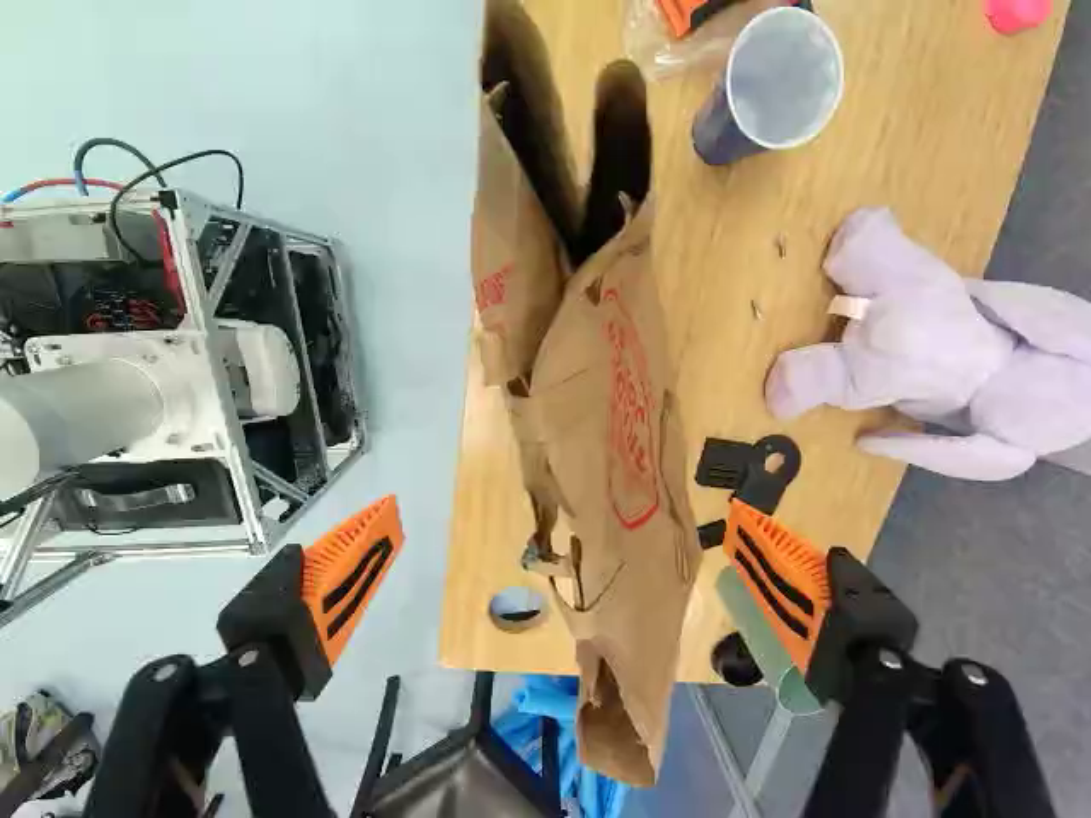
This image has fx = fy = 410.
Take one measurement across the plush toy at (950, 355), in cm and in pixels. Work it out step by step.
Physical size ≈ 20.1 cm
Endpoints: (903, 460), (986, 279)
Size in pixels = √((986 − 903)² + (460 − 279)²) = 199 px
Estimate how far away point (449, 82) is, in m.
0.918
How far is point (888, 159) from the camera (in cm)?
43.4
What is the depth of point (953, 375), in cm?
38.6
